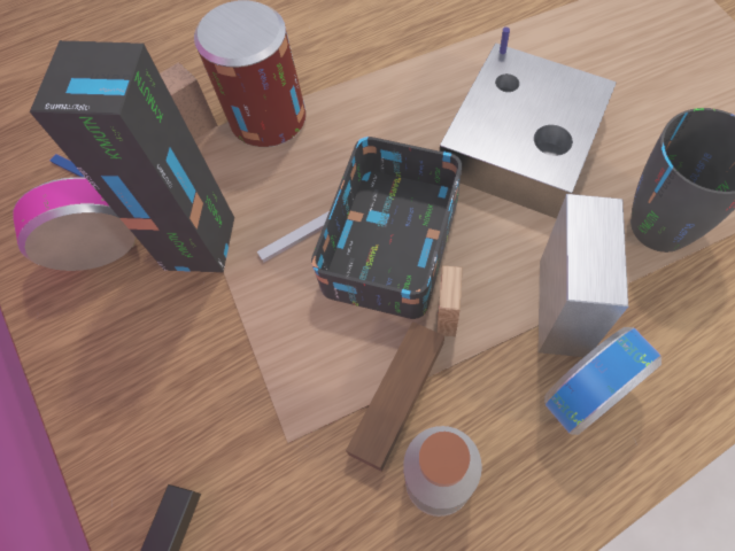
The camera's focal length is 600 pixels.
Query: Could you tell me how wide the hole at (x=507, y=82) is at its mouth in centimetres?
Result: 2
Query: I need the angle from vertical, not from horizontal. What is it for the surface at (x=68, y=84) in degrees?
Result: 90
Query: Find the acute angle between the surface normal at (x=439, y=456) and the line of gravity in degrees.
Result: 0
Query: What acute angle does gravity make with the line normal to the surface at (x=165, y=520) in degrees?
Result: 0
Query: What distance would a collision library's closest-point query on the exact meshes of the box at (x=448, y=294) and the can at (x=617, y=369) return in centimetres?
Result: 8
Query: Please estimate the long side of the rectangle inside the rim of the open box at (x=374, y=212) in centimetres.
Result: 13
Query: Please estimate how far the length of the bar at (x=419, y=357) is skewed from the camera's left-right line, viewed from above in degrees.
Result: 62
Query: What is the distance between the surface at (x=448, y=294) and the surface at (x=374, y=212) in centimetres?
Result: 13
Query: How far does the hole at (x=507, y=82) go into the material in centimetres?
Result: 2
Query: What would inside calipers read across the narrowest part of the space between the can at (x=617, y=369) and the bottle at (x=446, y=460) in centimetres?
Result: 6
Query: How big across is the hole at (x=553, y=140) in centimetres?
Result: 3
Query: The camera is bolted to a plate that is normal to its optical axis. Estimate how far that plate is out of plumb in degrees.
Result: 63
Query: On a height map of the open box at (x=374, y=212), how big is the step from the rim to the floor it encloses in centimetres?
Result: 5
